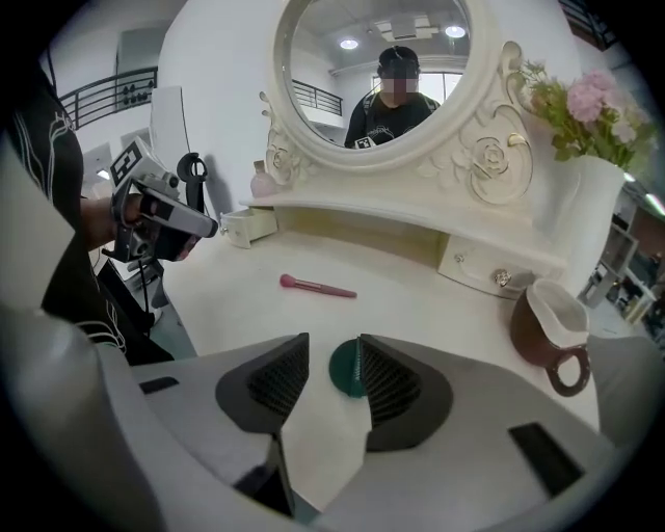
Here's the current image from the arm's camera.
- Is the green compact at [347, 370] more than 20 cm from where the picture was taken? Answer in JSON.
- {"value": false}
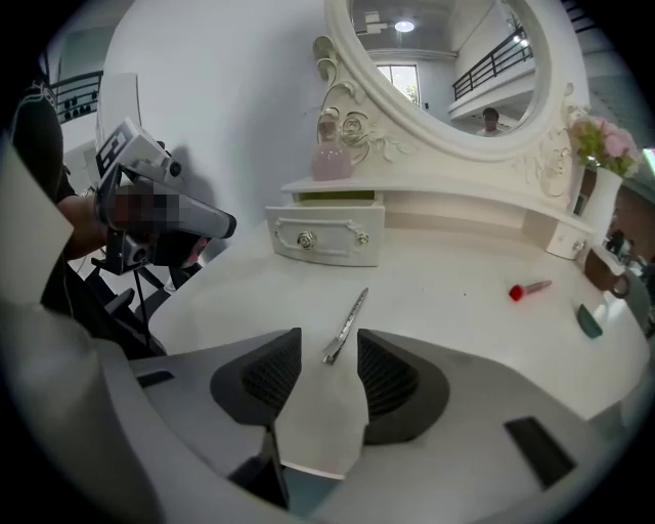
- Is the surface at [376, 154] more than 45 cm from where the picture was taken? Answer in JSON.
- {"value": false}
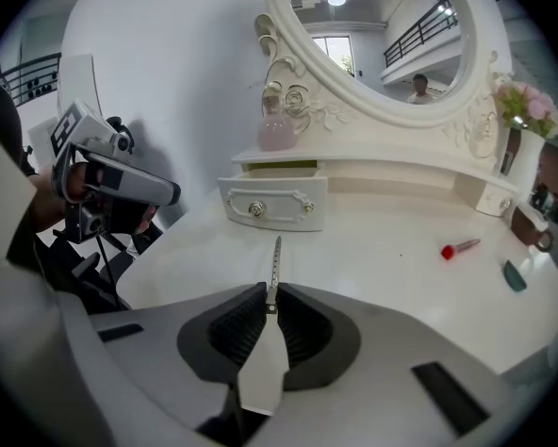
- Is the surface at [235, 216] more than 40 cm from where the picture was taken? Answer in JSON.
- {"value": false}
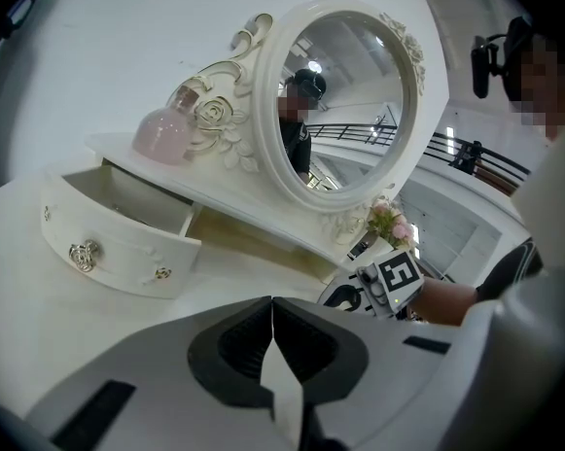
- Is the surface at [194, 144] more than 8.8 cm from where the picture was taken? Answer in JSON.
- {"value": true}
